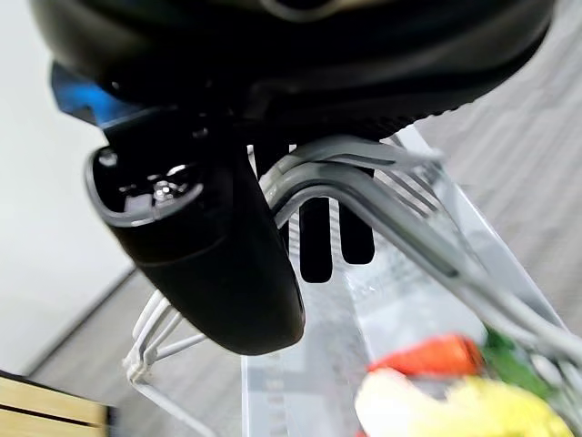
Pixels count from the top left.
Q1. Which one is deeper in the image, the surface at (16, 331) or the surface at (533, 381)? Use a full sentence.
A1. Out of the surface at (533, 381) and the surface at (16, 331), the one further from the camera is the surface at (16, 331).

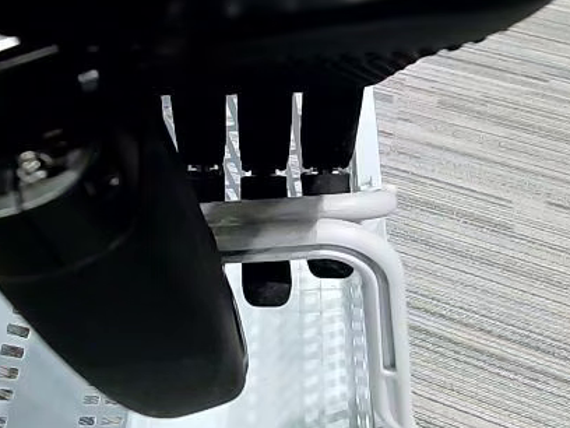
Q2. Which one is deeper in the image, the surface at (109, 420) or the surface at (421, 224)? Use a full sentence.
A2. Out of the surface at (421, 224) and the surface at (109, 420), the one further from the camera is the surface at (421, 224).

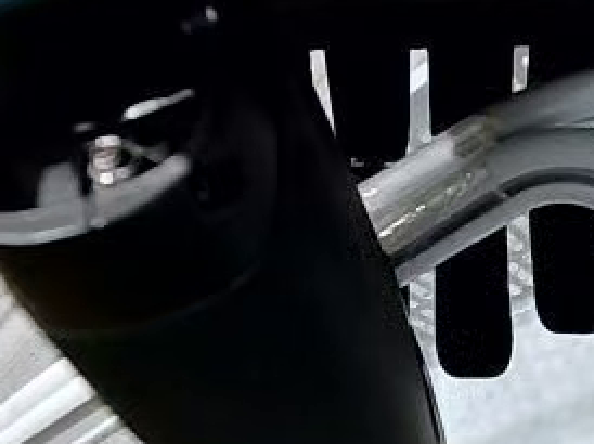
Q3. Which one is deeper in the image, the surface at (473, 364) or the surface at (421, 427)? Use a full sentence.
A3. Out of the surface at (421, 427) and the surface at (473, 364), the one further from the camera is the surface at (473, 364).

